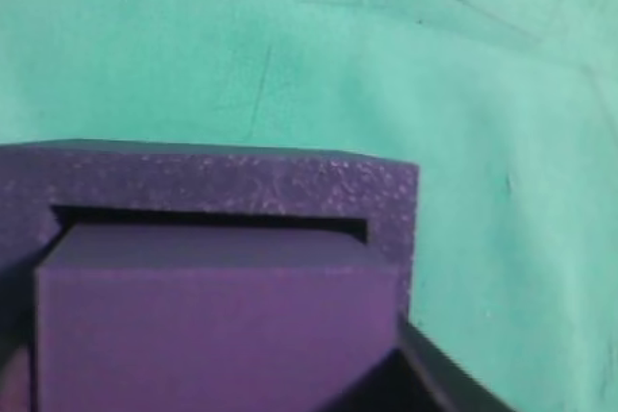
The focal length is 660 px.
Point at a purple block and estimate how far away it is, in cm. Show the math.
Position in the image: (194, 342)
Edge pixels: (38, 372), (365, 372)
Span in the image = 365 − 38 = 327 px
True span ≈ 4.8 cm
Depth = focal length × true span / span in the image = 660 × 4.8 / 327 = 9.7 cm
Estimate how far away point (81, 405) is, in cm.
9.7
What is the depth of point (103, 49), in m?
0.206
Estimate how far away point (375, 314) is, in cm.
10.0
